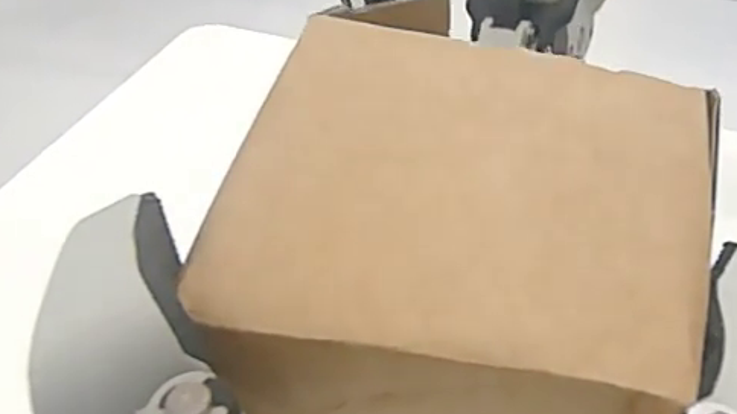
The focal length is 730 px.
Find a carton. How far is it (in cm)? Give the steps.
Position in the image: (459, 229)
Edge pixels: (190, 250), (699, 363)
Size in pixels = sqrt((699 - 190)^2 + (363 - 250)^2) = 521 px
Real size: about 7.5 cm
Distance = focal length * real size / size in pixels = 730 * 7.5 / 521 = 10.5 cm
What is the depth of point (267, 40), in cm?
70.7
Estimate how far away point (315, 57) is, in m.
0.135
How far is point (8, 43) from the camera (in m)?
1.907
